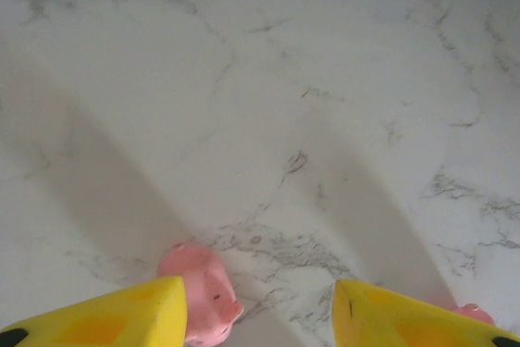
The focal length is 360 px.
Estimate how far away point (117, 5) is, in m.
0.17
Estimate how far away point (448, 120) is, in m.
0.21
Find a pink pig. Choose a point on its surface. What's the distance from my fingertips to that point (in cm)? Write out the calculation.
Where the fingertips would meet: at (261, 297), depth ~ 9.5 cm
Pink pig: at (215, 308), depth ~ 15.1 cm
Forward = object depth - fingertip depth = 15.1 - 9.5 = 5.6 cm
Right of the fingertips ~ -1.9 cm
Down from the fingertips ~ 2.2 cm
Distance = sqrt(forward**2 + right**2 + down**2) = sqrt(5.6**2 + (-1.9)**2 + 2.2**2) = 6.3 cm
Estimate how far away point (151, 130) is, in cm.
17.1
